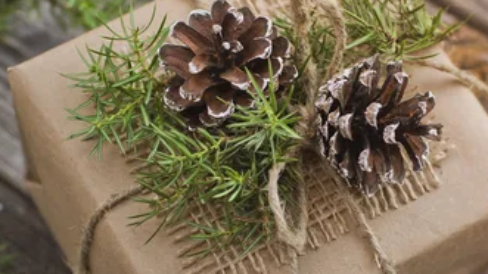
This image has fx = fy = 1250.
What's the minimum gripper opening that fits around the pine cone near [373, 125], in centimeters?

4.5 centimeters.

If I'm looking through this camera, how far away is the pine cone near [373, 125], in centimeters?

44.9 centimeters.

Please give distance of the wrapped present near [328, 212] from the pine cone near [373, 125]. Answer in centimeters.

5.2 centimeters.

